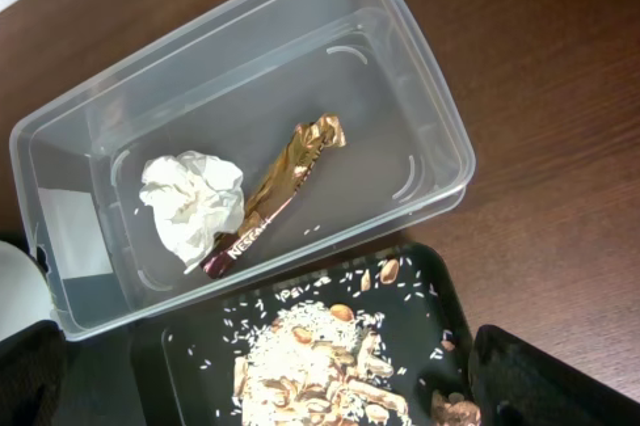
Query: Which direction and how far sideways to align the fingertips with the white tissue?
1: right 6.2 cm
2: left 6.2 cm
Result: 2
Query: Forward gap along the tool axis between gripper tips and the white tissue?
1: 24.9 cm
2: 36.2 cm
Result: 1
